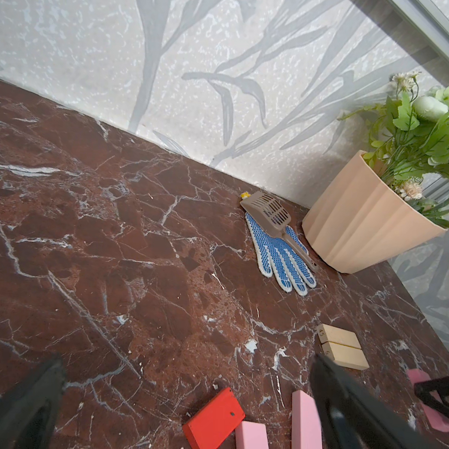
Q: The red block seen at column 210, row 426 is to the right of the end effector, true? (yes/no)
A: yes
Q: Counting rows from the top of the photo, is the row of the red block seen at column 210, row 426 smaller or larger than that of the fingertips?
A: The row number is larger for the red block seen at column 210, row 426.
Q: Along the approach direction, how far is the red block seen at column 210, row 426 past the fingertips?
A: About 7.0 centimetres, forward only.
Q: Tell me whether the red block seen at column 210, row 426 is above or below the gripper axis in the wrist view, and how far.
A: 17.7 centimetres down in the wrist view.
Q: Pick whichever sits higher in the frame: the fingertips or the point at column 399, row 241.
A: The point at column 399, row 241 is higher in the frame.
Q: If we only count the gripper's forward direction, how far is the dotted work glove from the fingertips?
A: 32.2 centimetres.
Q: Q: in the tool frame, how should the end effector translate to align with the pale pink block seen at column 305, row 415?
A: That's 13.6 centimetres to the right and 22.5 centimetres down.
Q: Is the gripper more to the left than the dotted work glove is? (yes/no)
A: yes
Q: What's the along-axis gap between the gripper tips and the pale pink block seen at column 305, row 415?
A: That'd be 10.2 centimetres.
